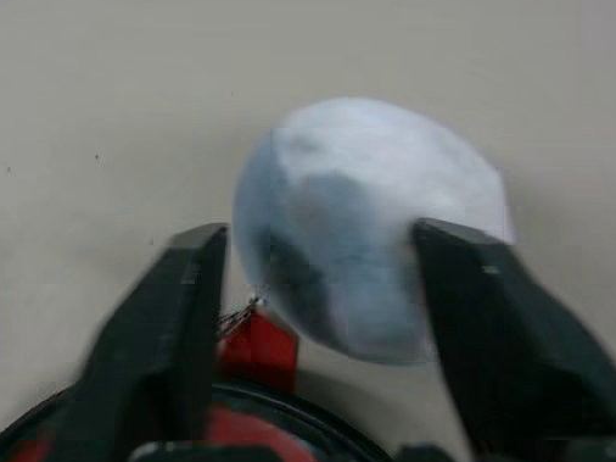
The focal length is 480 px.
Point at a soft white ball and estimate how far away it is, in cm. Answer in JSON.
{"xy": [336, 185], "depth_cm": 10.0}
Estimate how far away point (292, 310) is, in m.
0.119
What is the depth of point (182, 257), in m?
0.080
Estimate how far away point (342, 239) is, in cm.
10.1
